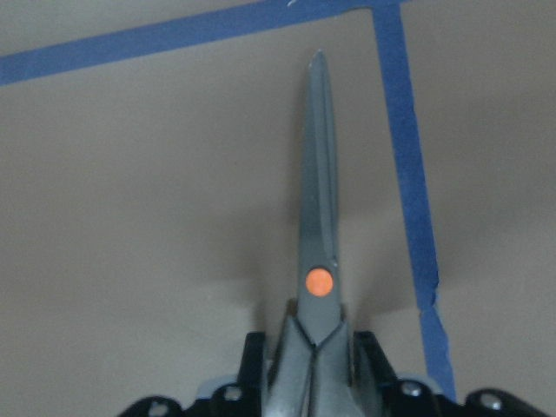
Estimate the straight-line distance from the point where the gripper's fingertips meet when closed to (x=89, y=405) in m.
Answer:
0.09

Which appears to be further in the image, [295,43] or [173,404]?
[295,43]

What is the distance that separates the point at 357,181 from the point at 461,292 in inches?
2.32

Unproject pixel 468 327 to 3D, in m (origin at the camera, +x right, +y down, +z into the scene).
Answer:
(0.073, 0.045, 0.156)

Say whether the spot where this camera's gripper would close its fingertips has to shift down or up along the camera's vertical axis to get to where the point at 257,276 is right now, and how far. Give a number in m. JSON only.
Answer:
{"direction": "up", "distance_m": 0.032}

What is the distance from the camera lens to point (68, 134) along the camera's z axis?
0.15 metres

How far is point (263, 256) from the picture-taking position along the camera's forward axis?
6.10 inches

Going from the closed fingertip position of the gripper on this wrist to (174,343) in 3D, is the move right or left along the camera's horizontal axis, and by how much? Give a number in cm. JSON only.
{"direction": "left", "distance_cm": 5.4}

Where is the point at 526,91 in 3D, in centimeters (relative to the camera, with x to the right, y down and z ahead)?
(8.8, -4.2, 14.4)

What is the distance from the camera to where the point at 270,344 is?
0.16m

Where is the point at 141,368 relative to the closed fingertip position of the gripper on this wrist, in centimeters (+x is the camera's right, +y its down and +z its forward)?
(-6.8, 0.6, 0.2)

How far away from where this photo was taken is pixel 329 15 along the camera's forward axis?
14.2cm

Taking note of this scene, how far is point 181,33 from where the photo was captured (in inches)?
5.71

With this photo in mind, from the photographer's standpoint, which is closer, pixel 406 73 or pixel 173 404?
pixel 173 404

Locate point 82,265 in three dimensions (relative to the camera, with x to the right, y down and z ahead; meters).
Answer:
(-0.077, 0.022, 0.158)

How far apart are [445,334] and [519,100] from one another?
0.299 ft

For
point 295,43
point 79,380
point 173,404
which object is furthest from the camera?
point 79,380

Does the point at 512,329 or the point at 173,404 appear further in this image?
the point at 512,329

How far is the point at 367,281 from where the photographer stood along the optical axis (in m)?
0.15

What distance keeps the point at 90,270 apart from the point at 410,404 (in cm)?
12.3

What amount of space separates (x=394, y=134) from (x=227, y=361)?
0.11 metres

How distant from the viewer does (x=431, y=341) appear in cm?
15.7

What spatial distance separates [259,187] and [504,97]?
94 mm

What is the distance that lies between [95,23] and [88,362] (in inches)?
5.17

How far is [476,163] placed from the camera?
0.15 meters

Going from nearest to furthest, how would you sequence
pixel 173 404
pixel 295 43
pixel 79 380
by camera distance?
pixel 173 404
pixel 295 43
pixel 79 380

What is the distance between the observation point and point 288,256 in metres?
0.15
